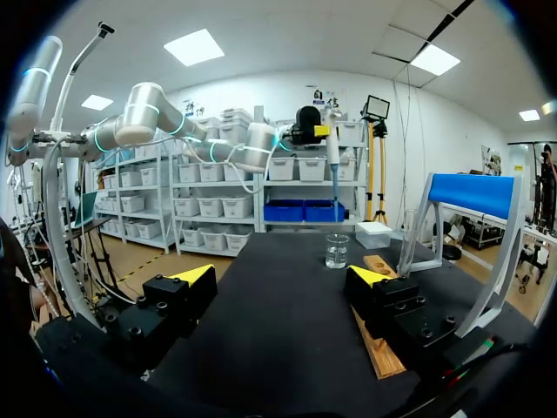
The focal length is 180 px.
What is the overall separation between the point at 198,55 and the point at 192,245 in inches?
98.61

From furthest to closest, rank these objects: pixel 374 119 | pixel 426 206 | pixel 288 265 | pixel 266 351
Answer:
pixel 374 119, pixel 288 265, pixel 426 206, pixel 266 351

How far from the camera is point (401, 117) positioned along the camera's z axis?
2.123 metres

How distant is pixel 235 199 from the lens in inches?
78.42

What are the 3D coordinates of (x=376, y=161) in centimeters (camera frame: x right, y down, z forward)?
(128.4, -56.8, 222.9)

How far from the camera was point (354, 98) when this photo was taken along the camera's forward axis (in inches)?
85.70

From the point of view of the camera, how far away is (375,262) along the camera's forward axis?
0.316 metres

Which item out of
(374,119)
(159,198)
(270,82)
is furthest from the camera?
(270,82)

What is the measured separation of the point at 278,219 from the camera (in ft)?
6.360

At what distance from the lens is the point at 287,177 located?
1.876m

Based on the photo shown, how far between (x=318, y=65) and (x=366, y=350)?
2889 millimetres

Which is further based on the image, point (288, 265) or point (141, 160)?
point (141, 160)

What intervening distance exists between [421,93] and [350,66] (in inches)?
54.94

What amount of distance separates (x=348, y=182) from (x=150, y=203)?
316.1 cm

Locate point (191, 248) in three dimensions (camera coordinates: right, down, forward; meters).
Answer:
(-1.194, 0.595, 2.151)

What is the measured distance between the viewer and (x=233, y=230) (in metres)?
2.261

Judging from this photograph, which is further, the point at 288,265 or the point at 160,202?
the point at 160,202

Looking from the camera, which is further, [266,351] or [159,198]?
[159,198]

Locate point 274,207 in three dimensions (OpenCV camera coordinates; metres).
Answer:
(-0.079, 0.046, 1.918)

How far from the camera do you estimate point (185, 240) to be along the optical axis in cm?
221.2

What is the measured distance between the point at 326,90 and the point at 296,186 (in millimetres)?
1472

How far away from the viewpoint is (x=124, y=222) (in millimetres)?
2317

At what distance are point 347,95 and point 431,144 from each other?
1.584m
